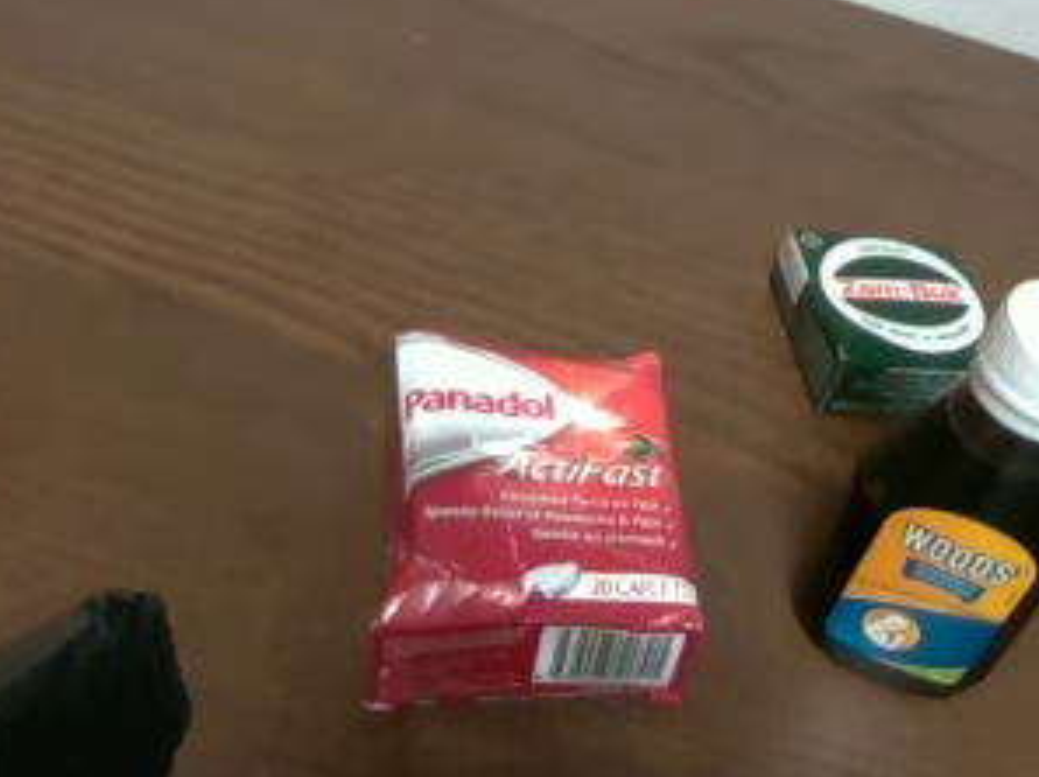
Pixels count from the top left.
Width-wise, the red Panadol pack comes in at 6.5 centimeters.
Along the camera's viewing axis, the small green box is 35.9 centimeters out.
